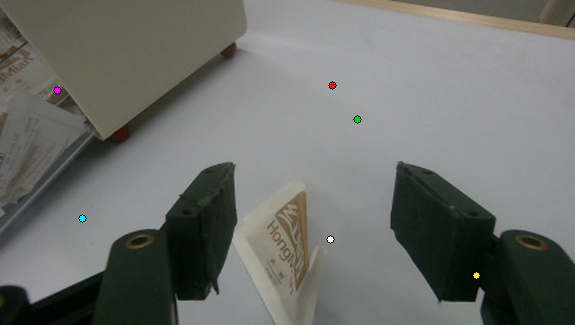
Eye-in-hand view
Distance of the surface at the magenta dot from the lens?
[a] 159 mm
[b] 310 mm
a
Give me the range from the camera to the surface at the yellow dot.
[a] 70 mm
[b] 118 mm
a
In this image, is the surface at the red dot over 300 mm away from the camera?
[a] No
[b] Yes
a
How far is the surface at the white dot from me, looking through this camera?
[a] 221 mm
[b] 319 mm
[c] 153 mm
c
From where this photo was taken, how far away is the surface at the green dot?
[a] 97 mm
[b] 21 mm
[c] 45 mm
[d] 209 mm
d
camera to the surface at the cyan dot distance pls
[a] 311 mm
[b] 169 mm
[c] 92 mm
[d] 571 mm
b
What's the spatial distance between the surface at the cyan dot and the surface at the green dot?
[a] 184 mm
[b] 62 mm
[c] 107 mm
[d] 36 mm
a
